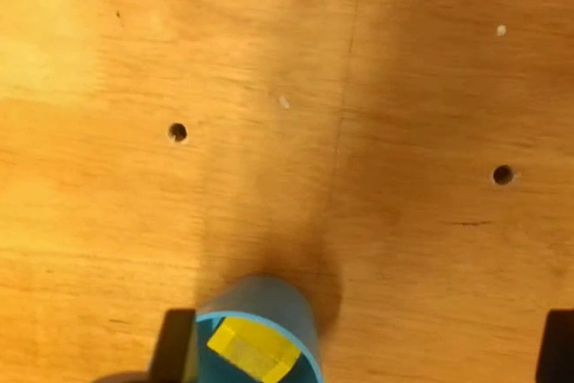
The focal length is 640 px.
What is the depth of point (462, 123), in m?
0.30
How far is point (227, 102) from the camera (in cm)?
32.0
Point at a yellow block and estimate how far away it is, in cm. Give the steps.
Location: (251, 346)
Endpoints: (220, 325), (289, 370)
Span in the image = √((289 − 220)² + (370 − 325)²) = 82 px
Real span ≈ 3.9 cm
Distance from the camera = focal length × real span / span in the image = 640 × 3.9 / 82 = 30.4 cm
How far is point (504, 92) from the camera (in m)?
0.30
